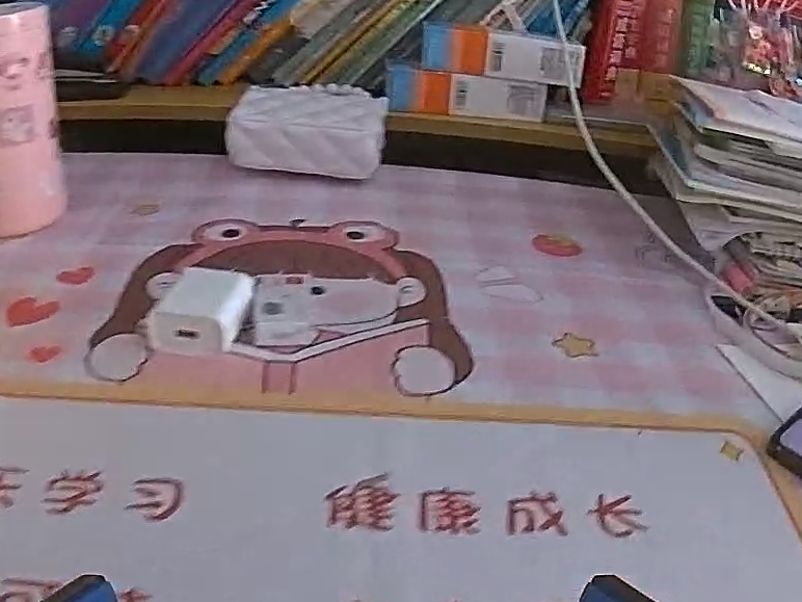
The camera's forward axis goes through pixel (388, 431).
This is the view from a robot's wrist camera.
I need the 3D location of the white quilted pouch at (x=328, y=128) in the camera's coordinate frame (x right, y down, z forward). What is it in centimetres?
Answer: -1.3, -20.9, 57.2
